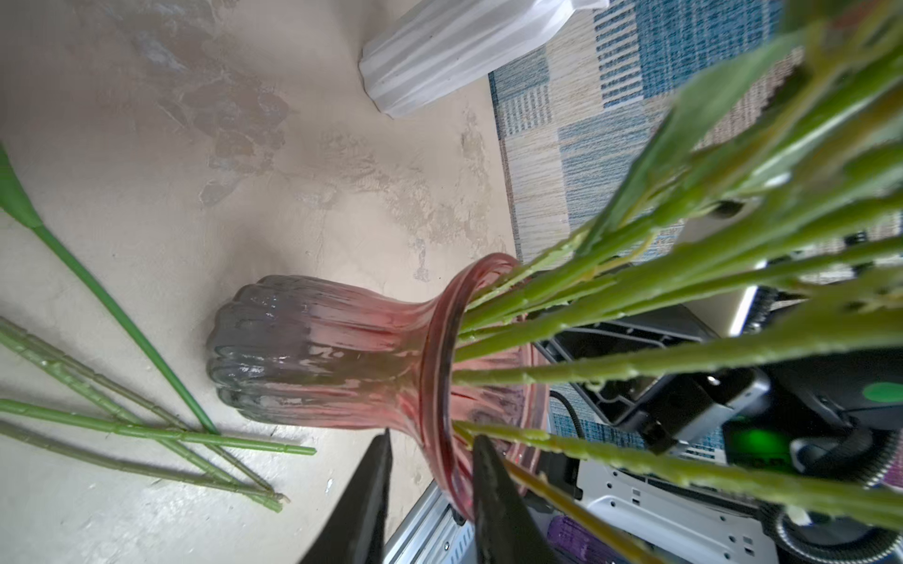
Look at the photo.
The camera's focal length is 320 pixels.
Taken left-right from the claw, the stem seen at 142,433 is located 17.9 cm to the left.
The along-axis distance from the fingertips to the stem seen at 142,433 works out to 6.9 cm.
